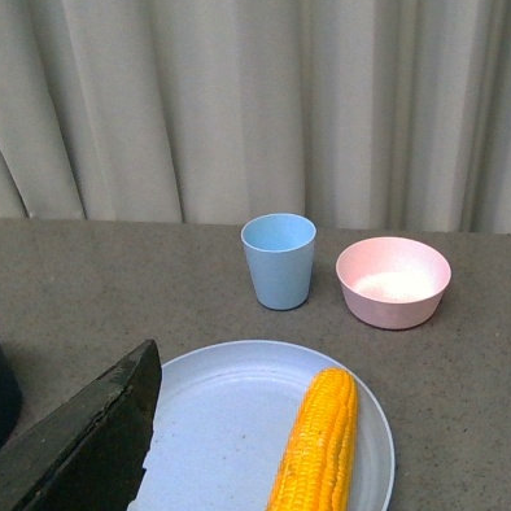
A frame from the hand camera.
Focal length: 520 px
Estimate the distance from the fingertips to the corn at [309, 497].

254 millimeters

